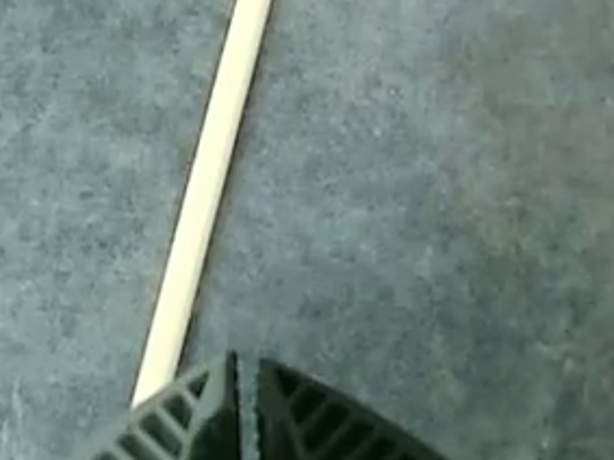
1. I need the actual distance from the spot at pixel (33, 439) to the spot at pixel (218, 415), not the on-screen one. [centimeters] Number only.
5.3
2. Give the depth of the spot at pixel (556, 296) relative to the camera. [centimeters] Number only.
17.5
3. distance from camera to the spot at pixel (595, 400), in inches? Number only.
6.9
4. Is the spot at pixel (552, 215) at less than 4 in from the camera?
No.
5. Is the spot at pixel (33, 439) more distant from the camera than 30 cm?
No.
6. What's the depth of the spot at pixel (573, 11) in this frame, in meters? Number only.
0.177
